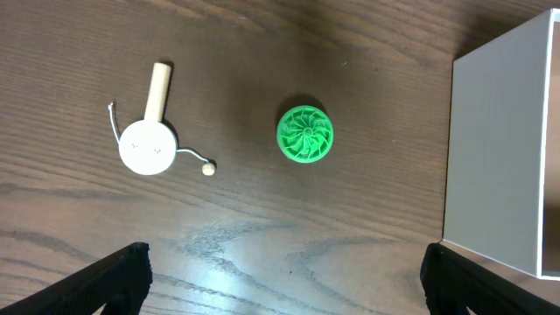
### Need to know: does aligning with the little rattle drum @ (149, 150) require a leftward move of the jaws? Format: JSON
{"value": true}

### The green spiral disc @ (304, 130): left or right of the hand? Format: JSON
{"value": "right"}

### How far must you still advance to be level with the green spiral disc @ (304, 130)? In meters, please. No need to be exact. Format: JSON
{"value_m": 0.17}

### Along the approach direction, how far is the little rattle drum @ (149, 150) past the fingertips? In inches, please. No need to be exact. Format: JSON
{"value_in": 6}

